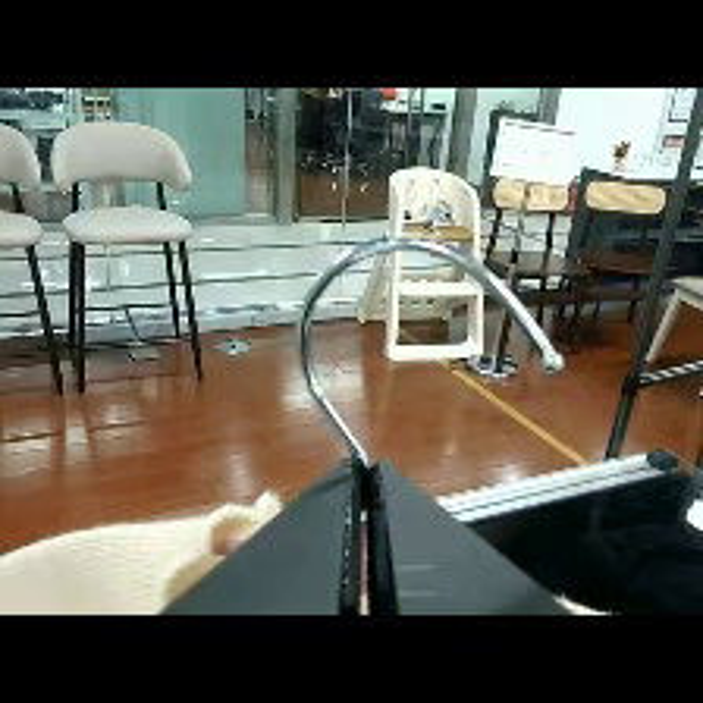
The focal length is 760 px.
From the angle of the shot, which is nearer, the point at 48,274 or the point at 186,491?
the point at 186,491

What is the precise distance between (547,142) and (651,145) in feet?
3.290

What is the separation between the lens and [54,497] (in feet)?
6.748

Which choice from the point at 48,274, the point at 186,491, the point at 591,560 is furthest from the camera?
the point at 48,274

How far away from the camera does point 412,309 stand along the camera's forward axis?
3.639 meters

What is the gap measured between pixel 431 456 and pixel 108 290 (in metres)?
1.527

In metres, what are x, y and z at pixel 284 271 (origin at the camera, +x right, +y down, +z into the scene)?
(-0.250, -0.427, 3.500)

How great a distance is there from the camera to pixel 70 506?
2.025m

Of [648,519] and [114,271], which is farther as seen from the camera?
[114,271]

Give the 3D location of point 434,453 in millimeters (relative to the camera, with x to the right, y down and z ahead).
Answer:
(319, 298, 2479)

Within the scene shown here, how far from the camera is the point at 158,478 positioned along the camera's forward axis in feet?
7.182

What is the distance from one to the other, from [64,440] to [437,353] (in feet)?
5.195

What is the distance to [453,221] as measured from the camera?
3.264m

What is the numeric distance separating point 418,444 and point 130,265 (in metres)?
1.474

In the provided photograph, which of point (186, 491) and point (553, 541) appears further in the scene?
point (186, 491)

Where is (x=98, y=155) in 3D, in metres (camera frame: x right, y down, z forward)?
(-0.819, -0.713, 2.573)

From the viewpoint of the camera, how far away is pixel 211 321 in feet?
10.841

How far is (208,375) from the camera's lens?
2.859 meters

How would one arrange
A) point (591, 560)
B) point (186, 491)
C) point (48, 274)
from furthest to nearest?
point (48, 274), point (186, 491), point (591, 560)

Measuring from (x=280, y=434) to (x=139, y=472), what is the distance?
49.2cm

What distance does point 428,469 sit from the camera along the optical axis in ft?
7.824

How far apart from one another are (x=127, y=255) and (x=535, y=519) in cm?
243.7

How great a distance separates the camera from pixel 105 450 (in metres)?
2.303
